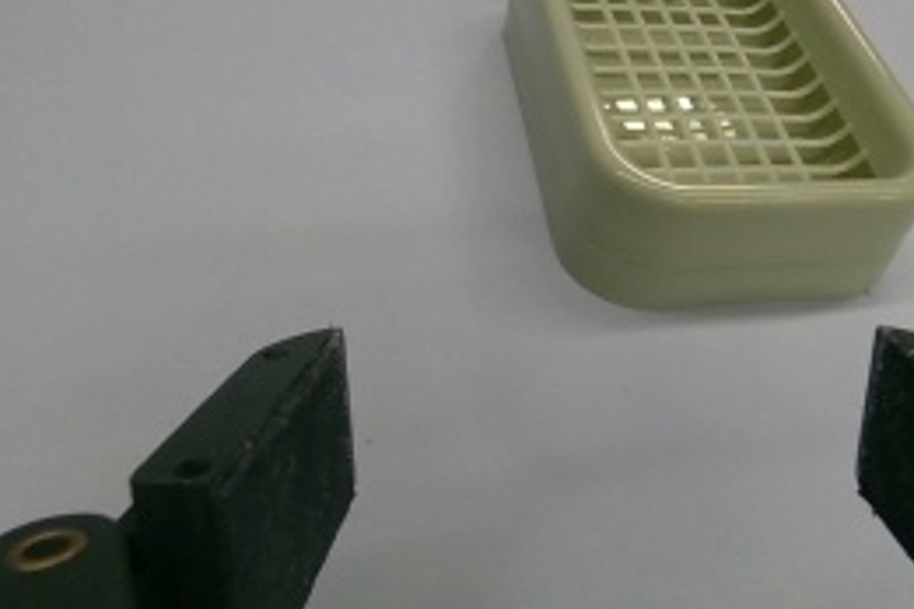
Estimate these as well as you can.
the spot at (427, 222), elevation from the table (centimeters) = 0.0
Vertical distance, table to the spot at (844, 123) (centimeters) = 2.1
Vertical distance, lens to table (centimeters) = 13.5
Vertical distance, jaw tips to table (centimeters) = 4.0
